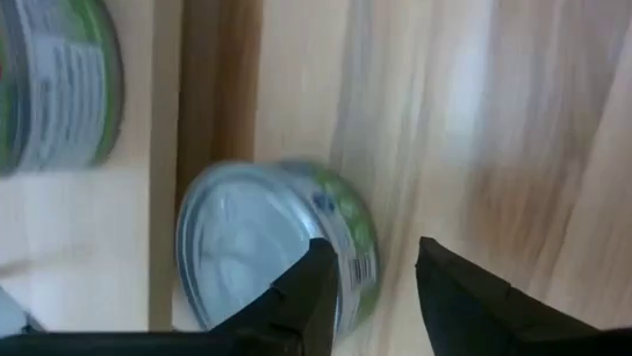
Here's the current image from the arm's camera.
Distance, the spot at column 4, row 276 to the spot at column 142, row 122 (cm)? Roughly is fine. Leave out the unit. 20
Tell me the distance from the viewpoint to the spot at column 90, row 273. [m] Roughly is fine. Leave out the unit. 0.19
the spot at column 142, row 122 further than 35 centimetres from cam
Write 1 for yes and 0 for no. 0
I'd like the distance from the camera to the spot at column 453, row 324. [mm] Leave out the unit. 75
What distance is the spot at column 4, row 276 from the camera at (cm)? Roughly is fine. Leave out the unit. 26
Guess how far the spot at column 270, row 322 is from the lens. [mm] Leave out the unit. 61
